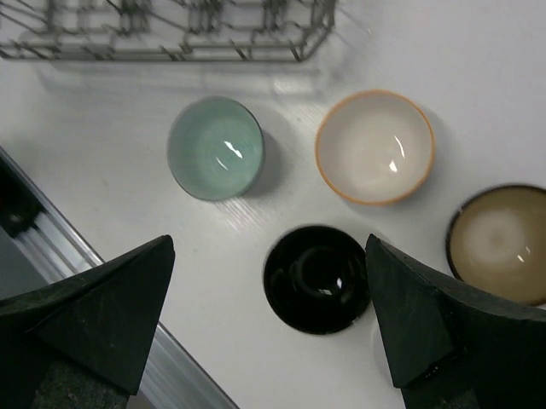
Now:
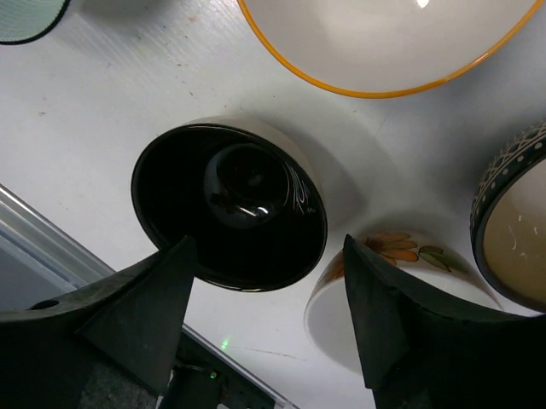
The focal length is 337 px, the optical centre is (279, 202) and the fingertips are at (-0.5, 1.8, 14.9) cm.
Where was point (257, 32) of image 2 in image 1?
[326, 181]
